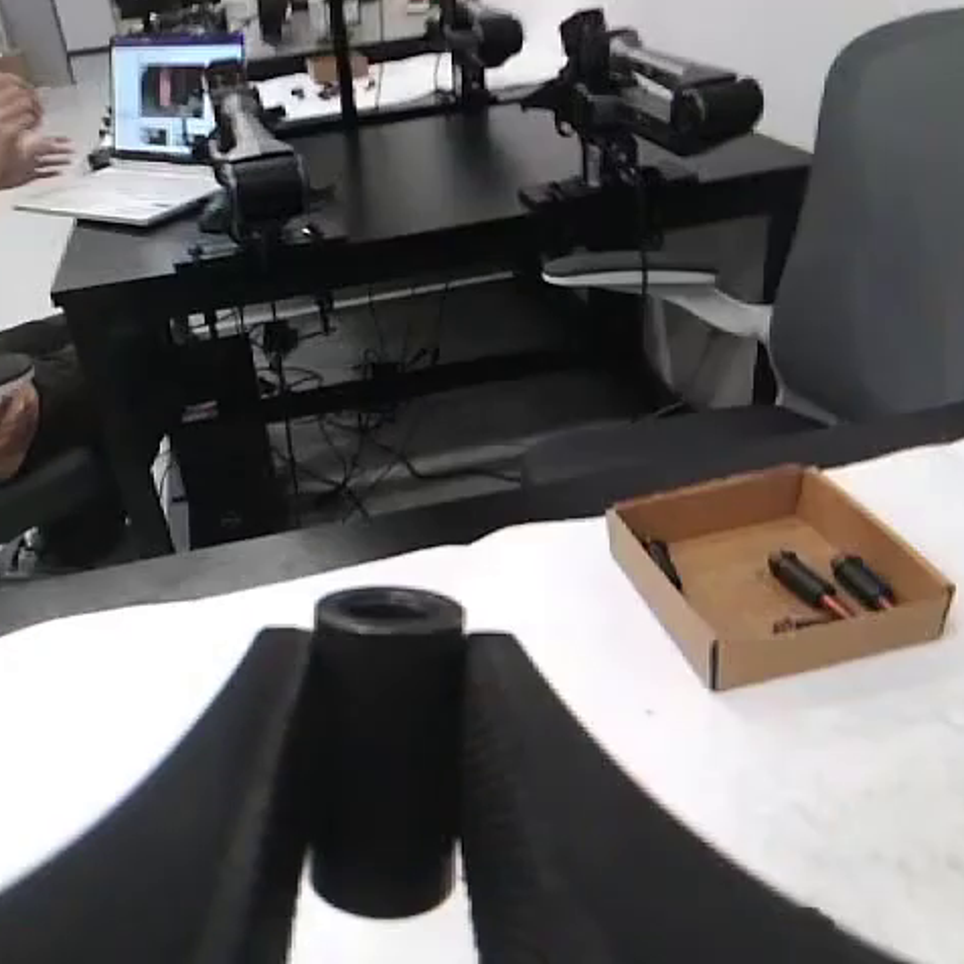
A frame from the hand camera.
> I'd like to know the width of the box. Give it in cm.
Around 16.4cm, I'd say.
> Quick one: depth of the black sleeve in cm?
Roughly 10.6cm from the viewpoint.
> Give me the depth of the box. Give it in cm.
I'd estimate 58.4cm.
